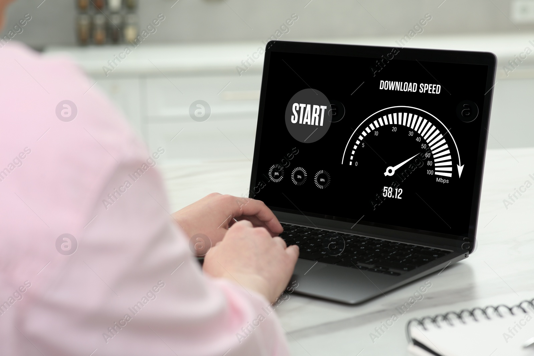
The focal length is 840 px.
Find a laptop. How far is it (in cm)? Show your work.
Location: (371, 160)
Edges: (356, 303), (384, 47)
Size in the image = √((384 − 356)² + (303 − 47)²) = 258 px
Actual size ≈ 29.0 cm
Distance = focal length × actual size ÷ size in the image = 840 × 29.0 ÷ 258 = 94.4 cm
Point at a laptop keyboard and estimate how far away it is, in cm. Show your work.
Location: (358, 250)
Edges: (280, 235), (448, 253)
Size in the image = √((448 − 280)² + (253 − 235)²) = 169 px
Actual size ≈ 17.8 cm
Distance = focal length × actual size ÷ size in the image = 840 × 17.8 ÷ 169 = 88.5 cm
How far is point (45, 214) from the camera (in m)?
0.56
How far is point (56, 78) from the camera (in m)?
0.57
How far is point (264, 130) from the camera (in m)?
1.04
